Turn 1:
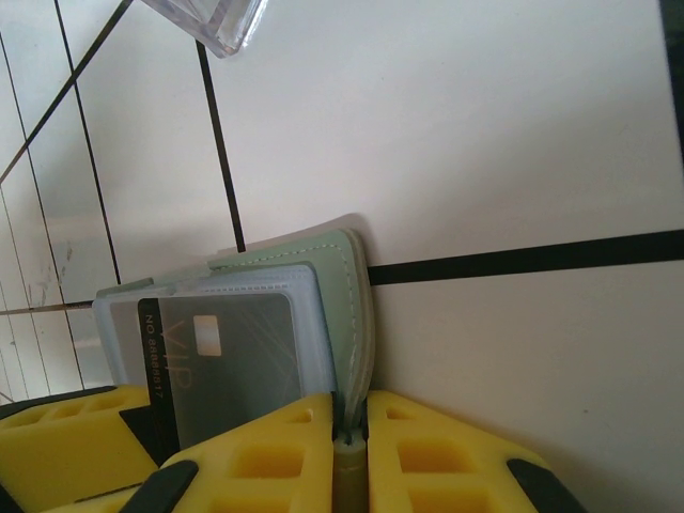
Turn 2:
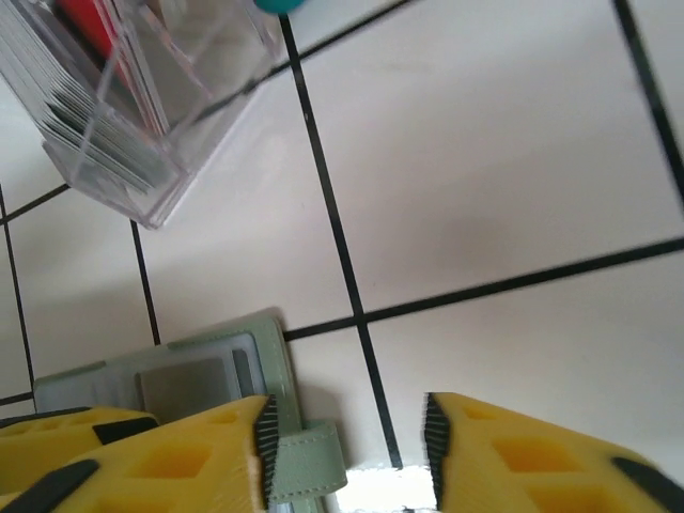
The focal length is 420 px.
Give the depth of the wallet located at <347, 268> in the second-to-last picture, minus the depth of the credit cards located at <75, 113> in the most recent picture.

-4.6 centimeters

